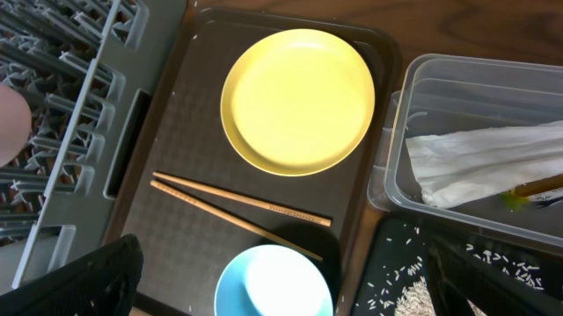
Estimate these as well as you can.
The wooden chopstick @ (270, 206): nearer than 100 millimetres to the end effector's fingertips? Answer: No.
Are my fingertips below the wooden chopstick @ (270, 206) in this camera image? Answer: Yes.
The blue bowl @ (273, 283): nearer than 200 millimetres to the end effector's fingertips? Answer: No.
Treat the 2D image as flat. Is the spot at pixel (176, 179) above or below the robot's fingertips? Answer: Above.
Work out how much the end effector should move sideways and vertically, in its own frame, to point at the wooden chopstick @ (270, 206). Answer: 12 millimetres left and 127 millimetres down.
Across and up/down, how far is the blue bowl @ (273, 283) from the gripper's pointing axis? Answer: 8 millimetres left and 193 millimetres down.
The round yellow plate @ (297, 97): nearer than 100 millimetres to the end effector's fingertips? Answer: No.
